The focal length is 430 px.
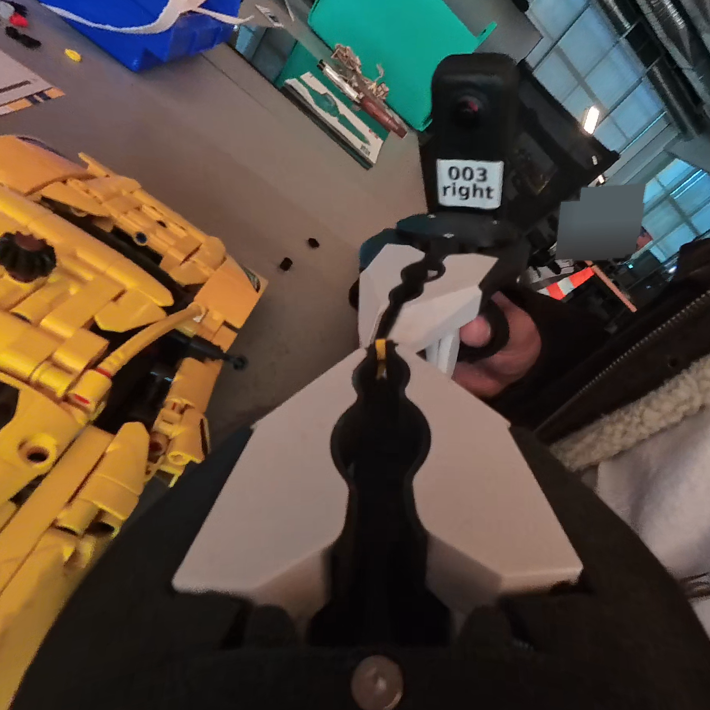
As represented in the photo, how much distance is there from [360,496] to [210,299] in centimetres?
12.8

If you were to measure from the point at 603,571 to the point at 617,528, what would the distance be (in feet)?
0.03

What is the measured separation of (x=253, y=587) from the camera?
6.2 centimetres

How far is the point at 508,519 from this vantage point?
0.07 metres

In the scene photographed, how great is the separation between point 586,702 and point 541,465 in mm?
43

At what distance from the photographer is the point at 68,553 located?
112 millimetres

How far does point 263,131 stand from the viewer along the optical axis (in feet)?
1.72

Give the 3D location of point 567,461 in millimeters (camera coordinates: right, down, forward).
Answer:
(160, 82, 302)

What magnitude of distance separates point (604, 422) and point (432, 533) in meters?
0.28

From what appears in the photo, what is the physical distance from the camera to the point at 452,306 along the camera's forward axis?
7.27 inches

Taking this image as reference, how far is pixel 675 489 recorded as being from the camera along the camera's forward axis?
23.6 centimetres

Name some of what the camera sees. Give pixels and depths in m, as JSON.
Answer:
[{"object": "yellow lego car", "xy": [46, 374], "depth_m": 0.120}]

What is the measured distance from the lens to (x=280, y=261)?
362 mm

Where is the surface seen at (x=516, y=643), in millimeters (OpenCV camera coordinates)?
(22, 40, 54)

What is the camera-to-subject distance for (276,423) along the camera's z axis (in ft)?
0.32
